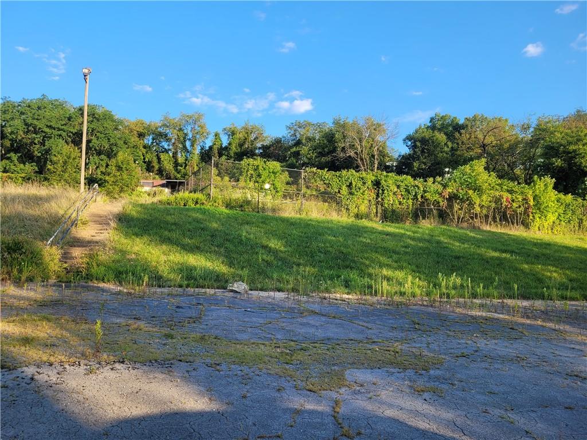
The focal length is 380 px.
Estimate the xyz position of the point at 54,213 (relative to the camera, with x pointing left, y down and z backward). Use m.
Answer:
(7.15, -0.18, -11.45)

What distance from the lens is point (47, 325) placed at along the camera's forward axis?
144 inches

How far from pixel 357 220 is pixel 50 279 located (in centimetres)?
1202

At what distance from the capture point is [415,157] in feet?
143

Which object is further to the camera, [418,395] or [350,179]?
[350,179]

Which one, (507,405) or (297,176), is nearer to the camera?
(507,405)

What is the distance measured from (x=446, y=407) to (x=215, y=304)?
12.2 ft

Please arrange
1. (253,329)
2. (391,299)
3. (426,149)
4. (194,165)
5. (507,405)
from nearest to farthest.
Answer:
(507,405) → (253,329) → (391,299) → (426,149) → (194,165)

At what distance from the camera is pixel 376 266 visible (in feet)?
30.8

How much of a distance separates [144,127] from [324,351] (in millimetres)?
63394

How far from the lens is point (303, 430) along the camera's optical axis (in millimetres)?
2146

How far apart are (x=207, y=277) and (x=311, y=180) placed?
38.4ft

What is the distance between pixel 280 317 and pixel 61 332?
2.44 m

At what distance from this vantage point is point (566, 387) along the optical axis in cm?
298

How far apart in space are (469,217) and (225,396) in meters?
18.7

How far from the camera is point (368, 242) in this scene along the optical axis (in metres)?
11.7

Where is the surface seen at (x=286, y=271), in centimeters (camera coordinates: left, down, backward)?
(15, 116, -866)

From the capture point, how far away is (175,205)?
54.8 ft

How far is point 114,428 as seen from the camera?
6.77 ft

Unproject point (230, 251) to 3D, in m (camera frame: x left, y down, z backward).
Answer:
(1.61, 0.79, -9.75)

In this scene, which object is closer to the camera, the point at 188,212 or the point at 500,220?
the point at 188,212

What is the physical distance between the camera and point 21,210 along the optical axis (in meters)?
11.5

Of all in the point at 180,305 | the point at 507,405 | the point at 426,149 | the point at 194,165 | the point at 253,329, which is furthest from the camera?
the point at 194,165
